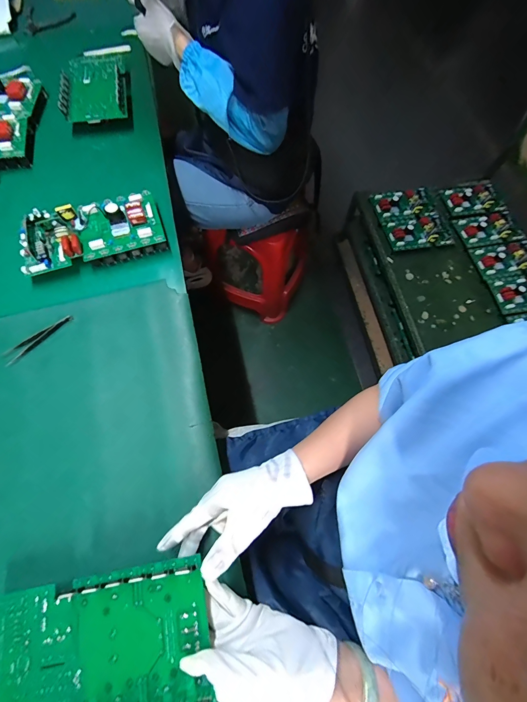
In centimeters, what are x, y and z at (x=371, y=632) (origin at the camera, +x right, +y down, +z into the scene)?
(10.5, 27.3, 29.6)

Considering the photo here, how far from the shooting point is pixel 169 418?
0.431 metres

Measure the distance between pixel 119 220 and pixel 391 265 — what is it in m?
0.800

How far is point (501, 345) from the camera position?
230 mm

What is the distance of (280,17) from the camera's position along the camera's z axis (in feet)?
1.581

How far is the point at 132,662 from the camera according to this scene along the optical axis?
0.967 ft

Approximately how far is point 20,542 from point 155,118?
2.599ft

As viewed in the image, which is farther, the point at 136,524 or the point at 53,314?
the point at 53,314

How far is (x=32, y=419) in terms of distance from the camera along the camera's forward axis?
41.9 centimetres

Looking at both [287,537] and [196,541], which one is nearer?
[196,541]

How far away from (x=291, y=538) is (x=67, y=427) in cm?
35.7

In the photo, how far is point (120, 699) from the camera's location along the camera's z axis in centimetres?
28.6

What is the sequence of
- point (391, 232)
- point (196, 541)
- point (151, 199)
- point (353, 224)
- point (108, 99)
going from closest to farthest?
1. point (196, 541)
2. point (151, 199)
3. point (108, 99)
4. point (391, 232)
5. point (353, 224)

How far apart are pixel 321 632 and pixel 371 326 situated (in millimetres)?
964

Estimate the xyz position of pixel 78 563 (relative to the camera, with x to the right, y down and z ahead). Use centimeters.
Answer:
(-21.4, 24.7, 35.5)

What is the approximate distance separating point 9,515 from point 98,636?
18.3cm

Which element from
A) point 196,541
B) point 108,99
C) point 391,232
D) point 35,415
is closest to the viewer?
point 196,541

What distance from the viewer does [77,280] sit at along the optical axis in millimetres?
512

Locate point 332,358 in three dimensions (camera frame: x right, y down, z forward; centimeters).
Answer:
(27.2, 3.1, 120.1)

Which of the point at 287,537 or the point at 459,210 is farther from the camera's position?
the point at 459,210

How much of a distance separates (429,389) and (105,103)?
81.2 cm

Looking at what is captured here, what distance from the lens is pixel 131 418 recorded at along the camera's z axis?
1.410 feet

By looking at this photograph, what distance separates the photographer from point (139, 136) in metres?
0.643
